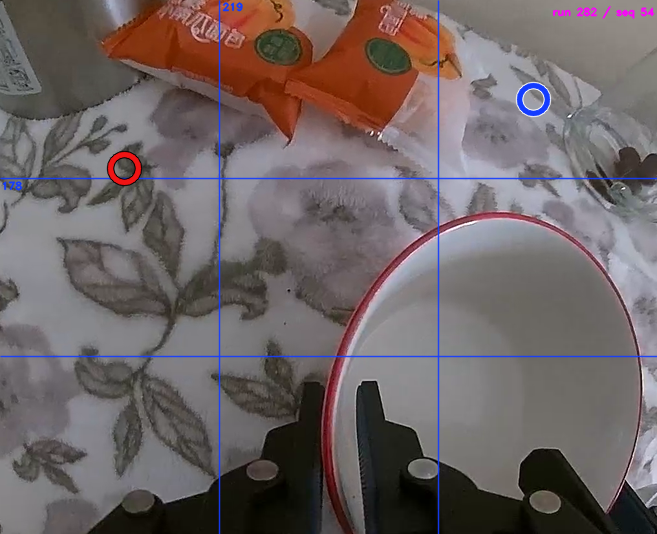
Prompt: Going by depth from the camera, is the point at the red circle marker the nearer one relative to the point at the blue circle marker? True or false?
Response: true

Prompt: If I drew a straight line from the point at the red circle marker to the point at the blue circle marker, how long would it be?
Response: 25.2 cm

